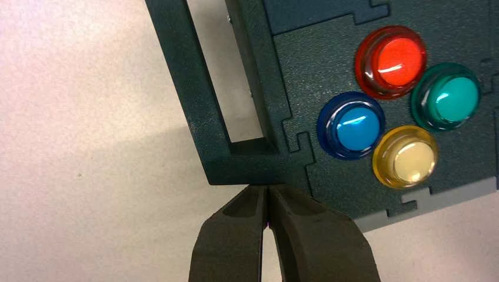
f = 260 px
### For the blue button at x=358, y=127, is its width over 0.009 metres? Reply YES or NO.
YES

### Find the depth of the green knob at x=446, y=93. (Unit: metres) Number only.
0.11

